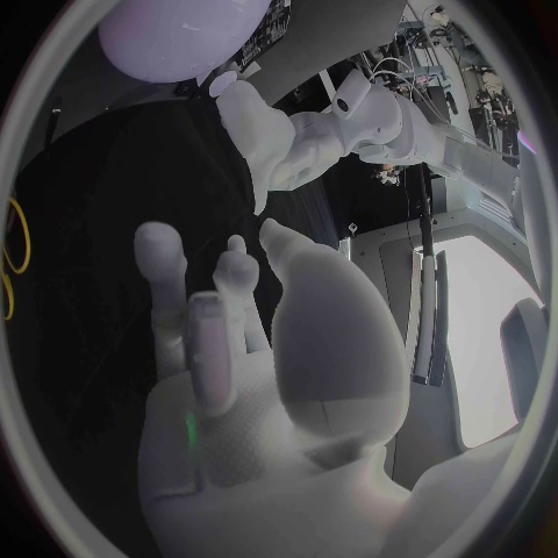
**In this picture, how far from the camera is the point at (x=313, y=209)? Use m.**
1.913m

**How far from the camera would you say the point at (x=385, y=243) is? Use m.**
2.312m

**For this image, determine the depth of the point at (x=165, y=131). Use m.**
0.484m

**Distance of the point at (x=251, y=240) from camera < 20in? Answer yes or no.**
no

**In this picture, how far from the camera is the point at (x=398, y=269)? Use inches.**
71.8in

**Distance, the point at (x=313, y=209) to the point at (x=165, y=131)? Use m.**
1.748m

